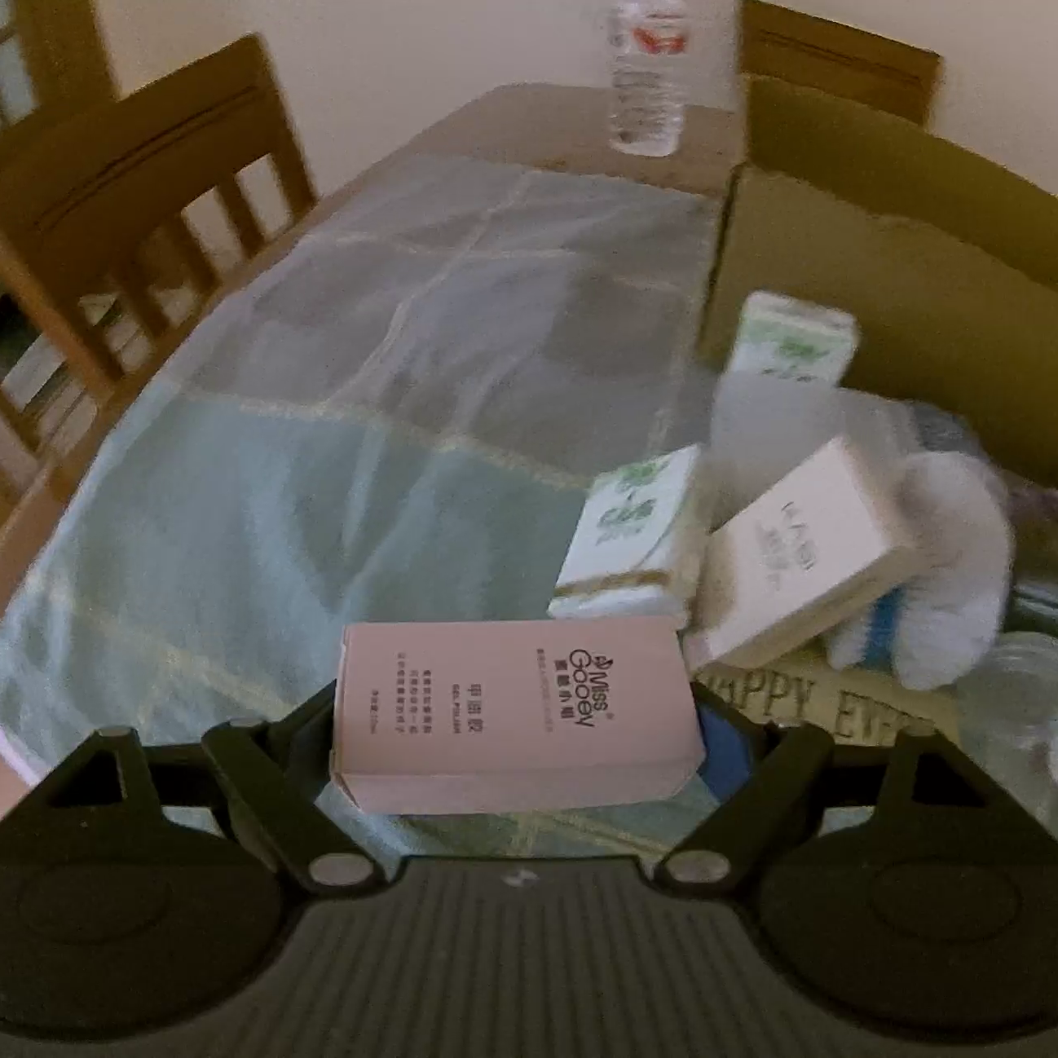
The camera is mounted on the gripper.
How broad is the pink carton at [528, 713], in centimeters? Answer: Roughly 4.1 cm.
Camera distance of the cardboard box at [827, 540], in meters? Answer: Around 0.147 m.
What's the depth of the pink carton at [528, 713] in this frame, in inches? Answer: Somewhere near 4.8 in.
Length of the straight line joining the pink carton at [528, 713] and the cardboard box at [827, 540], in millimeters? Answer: approx 92 mm
